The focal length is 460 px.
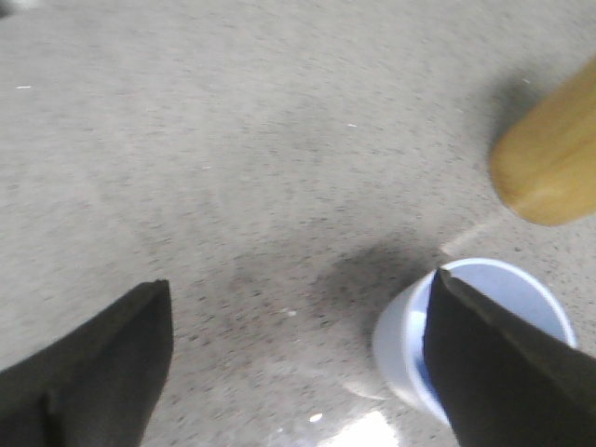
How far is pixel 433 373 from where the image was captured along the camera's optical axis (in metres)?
0.11

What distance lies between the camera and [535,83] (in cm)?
37.5

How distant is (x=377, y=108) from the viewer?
0.35 meters

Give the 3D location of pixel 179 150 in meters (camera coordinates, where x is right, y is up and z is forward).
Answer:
(-0.085, 0.037, 0.326)

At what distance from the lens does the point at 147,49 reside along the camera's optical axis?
1.141 feet

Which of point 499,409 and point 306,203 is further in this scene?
point 306,203

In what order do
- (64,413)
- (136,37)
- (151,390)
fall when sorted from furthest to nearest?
1. (136,37)
2. (151,390)
3. (64,413)

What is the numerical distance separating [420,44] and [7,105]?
31.4 centimetres

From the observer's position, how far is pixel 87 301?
0.29 meters

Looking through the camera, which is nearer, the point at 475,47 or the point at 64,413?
the point at 64,413

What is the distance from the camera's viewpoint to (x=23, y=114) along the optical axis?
0.32 m

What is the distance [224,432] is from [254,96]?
0.23m

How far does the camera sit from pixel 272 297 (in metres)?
0.30

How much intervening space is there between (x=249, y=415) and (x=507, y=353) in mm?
232

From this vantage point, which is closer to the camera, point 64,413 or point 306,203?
point 64,413

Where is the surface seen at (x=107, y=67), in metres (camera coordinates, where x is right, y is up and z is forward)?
(-0.141, 0.100, 0.340)

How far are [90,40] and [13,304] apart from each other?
0.641ft

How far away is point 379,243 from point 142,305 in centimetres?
24.2

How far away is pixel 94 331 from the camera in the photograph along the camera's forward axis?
0.274 ft

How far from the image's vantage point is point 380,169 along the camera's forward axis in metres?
0.34

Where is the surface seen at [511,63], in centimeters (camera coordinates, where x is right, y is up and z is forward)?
(17.5, 11.5, 37.9)

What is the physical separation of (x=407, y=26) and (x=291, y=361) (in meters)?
0.28

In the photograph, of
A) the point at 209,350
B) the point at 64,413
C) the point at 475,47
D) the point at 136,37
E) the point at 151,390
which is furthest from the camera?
the point at 475,47
